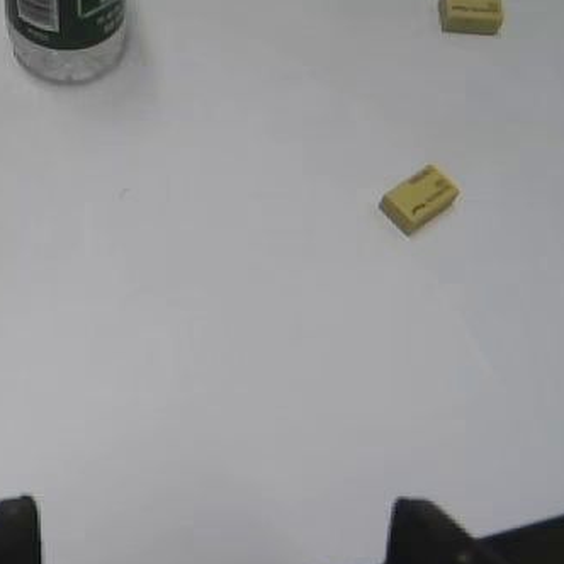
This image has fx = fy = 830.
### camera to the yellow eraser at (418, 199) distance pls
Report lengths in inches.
I'd estimate 15.8 inches.

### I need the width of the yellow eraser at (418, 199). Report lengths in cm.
Best guess: 2.2 centimeters.

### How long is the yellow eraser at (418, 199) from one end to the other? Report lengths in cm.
3.5 centimeters end to end.

